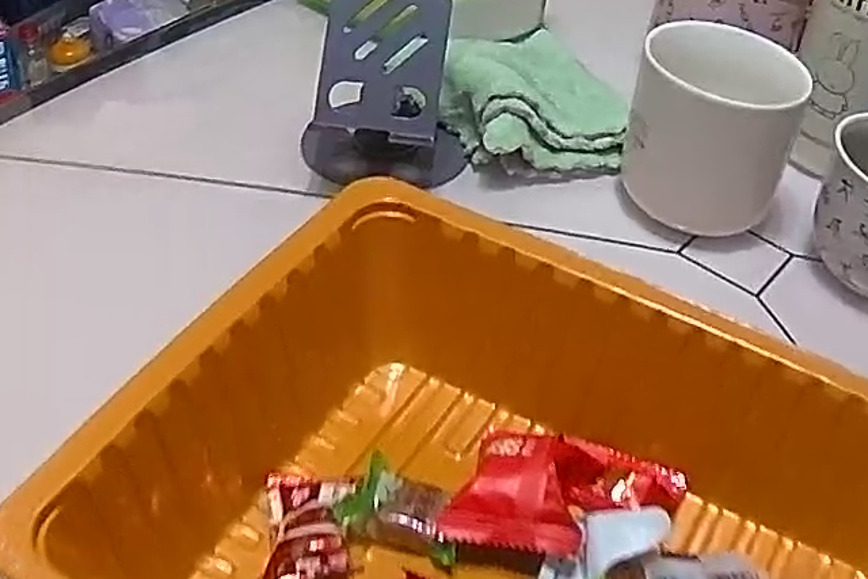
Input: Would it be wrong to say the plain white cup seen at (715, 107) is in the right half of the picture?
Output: no
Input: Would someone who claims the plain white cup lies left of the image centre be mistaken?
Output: yes
